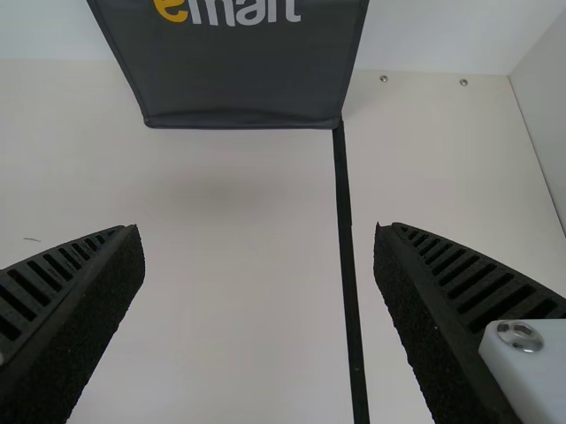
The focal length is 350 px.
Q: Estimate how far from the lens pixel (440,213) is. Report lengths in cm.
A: Pixel (440,213) sits about 48.5 centimeters away.
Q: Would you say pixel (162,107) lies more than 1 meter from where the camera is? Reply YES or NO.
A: NO.
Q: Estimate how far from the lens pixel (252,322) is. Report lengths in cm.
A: The camera is 41.1 centimeters from pixel (252,322).
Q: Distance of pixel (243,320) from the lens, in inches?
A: Depth: 16.2 inches.
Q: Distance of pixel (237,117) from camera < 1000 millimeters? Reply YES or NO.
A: YES.
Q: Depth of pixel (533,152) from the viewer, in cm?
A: 53.9 centimeters from the camera.
